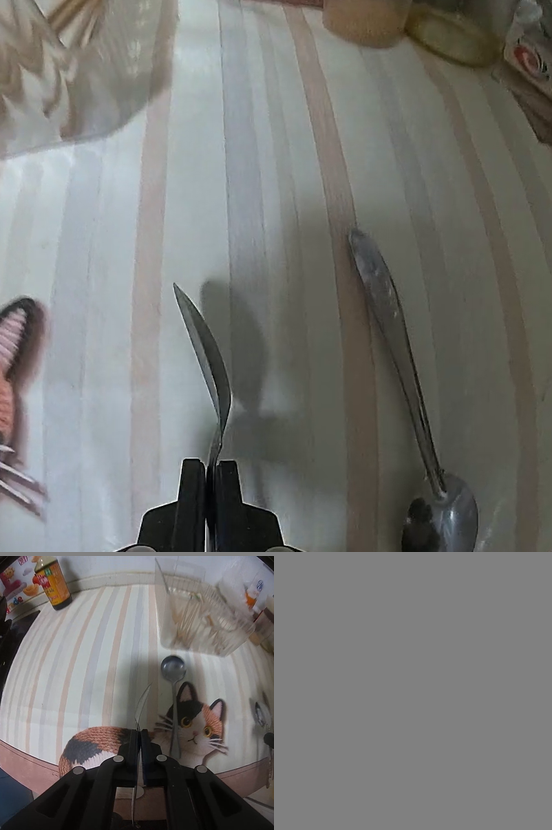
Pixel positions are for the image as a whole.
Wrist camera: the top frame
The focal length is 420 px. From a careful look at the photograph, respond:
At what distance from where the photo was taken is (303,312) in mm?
172

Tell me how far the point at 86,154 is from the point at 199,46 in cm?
10.1

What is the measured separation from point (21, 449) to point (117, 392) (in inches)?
1.96

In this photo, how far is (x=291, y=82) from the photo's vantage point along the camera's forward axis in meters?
0.222

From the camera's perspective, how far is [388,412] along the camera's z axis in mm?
159

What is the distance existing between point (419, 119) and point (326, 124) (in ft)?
0.184

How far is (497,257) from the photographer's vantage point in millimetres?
192

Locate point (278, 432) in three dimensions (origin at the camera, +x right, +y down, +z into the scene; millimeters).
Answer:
(2, 59, 153)

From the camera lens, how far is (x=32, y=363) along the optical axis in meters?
0.155

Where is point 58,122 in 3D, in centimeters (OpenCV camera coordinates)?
(-10.2, -8.1, 18.1)

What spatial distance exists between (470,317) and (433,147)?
0.307 ft

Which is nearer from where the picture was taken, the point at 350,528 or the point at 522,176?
the point at 350,528

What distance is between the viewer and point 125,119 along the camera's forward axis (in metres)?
0.204

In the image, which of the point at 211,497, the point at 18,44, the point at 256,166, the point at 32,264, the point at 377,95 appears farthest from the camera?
the point at 377,95

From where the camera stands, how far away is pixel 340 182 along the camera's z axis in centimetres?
19.8

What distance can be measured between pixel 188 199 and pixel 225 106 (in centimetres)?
6.2

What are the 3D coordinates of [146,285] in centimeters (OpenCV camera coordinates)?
(-5.4, 0.3, 17.1)

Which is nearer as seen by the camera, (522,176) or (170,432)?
(170,432)

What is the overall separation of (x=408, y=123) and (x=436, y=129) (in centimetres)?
1.6

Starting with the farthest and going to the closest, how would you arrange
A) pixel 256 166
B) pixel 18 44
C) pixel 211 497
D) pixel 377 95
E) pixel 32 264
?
1. pixel 377 95
2. pixel 256 166
3. pixel 32 264
4. pixel 18 44
5. pixel 211 497

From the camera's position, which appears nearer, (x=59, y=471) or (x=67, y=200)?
(x=59, y=471)

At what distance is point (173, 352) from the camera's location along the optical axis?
16.2 centimetres

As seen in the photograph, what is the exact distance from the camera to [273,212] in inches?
7.41
